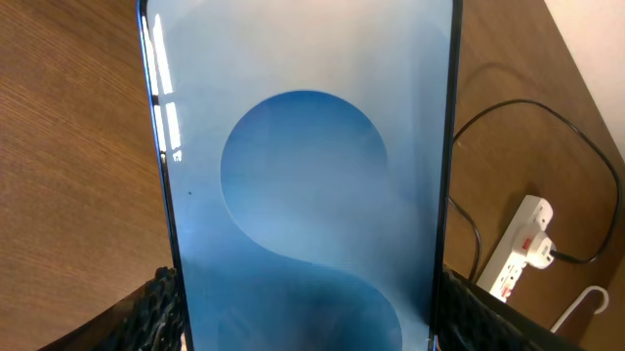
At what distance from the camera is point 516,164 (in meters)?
0.495

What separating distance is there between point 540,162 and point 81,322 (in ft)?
2.130

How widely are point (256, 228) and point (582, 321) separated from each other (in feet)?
3.051

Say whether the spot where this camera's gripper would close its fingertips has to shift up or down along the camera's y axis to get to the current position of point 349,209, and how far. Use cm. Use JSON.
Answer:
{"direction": "up", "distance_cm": 2.5}

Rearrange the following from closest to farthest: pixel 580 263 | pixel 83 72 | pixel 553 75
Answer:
1. pixel 83 72
2. pixel 553 75
3. pixel 580 263

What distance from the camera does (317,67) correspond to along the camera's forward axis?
0.261 feet

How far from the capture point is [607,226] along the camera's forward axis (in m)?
0.680

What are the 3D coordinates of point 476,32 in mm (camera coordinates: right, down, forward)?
(212, -187, 408)

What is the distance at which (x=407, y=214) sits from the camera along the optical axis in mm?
89

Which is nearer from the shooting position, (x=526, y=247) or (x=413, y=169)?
(x=413, y=169)

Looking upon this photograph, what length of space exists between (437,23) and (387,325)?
86 mm

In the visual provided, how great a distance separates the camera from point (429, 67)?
81 mm

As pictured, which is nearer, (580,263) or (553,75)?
(553,75)

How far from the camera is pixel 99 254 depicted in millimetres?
265

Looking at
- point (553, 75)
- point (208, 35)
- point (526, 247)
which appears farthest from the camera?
point (553, 75)

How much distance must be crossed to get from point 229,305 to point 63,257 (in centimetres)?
24.2

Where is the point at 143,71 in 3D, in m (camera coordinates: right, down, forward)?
(-0.138, -0.085, 0.256)

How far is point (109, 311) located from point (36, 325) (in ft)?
0.903

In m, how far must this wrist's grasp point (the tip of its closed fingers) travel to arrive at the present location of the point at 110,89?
0.243

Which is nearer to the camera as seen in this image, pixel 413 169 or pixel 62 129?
pixel 413 169

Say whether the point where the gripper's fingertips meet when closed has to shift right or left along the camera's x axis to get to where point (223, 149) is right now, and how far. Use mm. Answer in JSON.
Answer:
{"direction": "left", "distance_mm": 23}

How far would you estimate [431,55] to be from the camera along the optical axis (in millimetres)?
80

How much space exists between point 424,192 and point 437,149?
0.012 metres

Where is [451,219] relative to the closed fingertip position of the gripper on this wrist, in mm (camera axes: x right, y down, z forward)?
(198, 29, 354)

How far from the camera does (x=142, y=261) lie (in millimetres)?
281

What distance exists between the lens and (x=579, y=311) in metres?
0.693

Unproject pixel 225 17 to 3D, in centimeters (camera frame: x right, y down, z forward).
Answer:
(-2.1, -3.8, 7.5)
